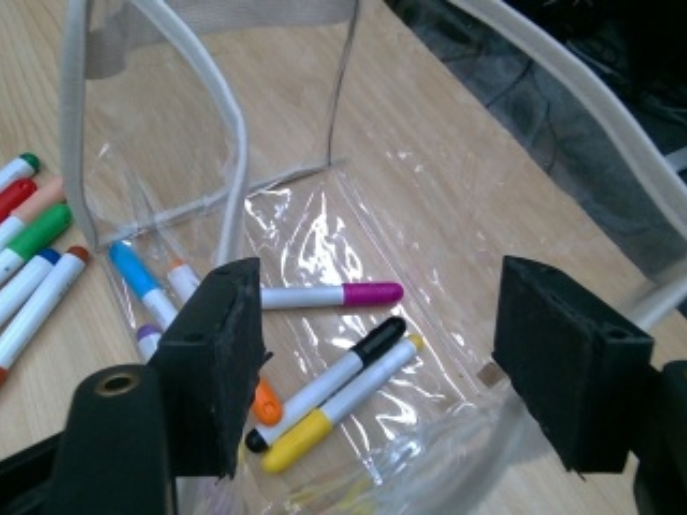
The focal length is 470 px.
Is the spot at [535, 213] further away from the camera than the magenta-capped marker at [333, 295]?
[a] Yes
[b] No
a
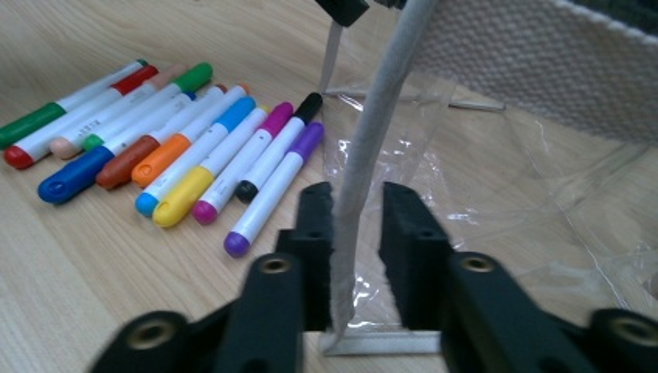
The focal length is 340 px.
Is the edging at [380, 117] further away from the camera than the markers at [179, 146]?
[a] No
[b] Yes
a
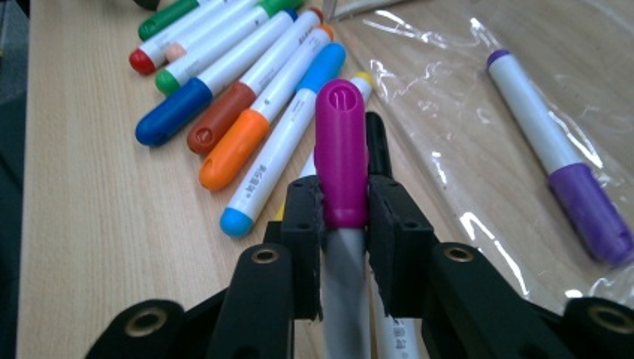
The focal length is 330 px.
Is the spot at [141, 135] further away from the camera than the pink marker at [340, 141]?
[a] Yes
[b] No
a
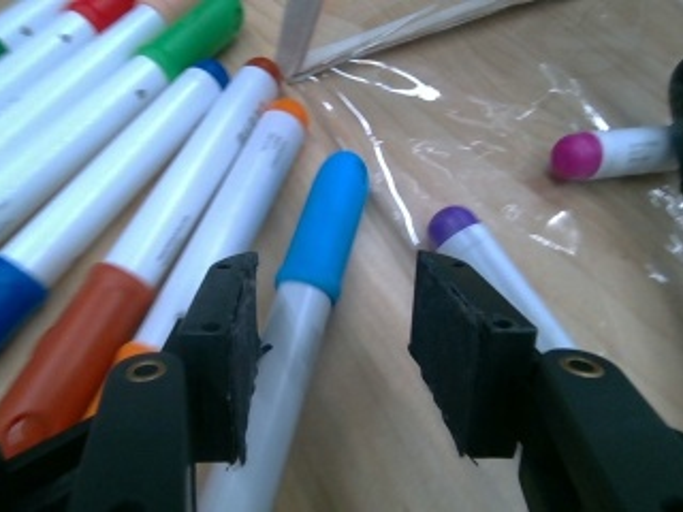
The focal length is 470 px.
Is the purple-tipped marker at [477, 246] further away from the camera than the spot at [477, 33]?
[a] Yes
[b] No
b
